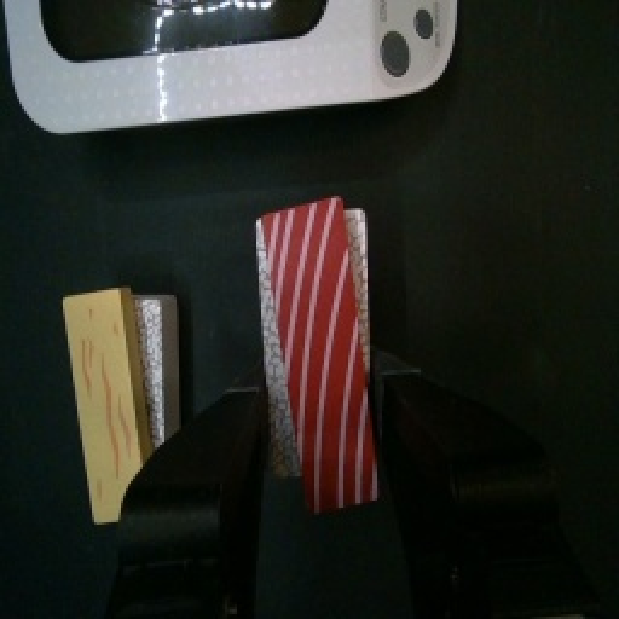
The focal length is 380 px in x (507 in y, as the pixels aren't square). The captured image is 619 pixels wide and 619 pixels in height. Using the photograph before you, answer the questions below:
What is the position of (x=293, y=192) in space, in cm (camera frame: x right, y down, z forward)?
(-0.7, -3.9, 16.3)

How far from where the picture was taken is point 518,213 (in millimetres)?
161

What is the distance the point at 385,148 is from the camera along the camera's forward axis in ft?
0.529

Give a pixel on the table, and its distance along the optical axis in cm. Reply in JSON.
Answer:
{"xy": [521, 267], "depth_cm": 16.2}

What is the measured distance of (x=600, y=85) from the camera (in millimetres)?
156

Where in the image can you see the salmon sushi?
[322,351]

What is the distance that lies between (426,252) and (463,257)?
0.052ft

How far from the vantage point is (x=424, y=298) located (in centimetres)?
16.5

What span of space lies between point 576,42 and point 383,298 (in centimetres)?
11.2

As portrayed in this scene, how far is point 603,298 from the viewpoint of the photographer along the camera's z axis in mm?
161

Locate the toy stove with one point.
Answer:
(230, 61)

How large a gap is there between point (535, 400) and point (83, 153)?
8.54 inches

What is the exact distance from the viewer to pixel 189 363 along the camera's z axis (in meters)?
0.170

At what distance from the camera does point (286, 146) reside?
162 millimetres

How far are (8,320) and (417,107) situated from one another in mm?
199

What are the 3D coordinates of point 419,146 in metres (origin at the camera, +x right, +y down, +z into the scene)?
(0.046, -0.053, 0.161)

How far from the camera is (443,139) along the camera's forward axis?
0.160 m
